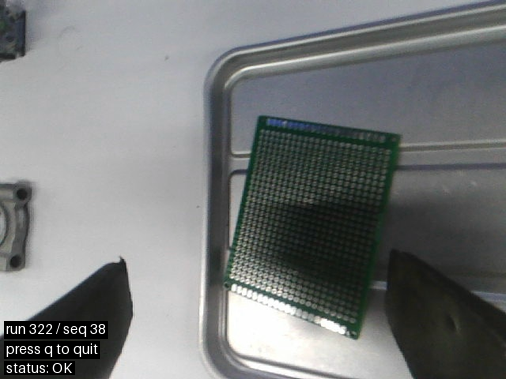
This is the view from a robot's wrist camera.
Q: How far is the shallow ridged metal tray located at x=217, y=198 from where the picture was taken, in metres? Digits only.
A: 0.179
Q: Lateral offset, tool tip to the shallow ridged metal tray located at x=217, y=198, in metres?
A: left: 0.019
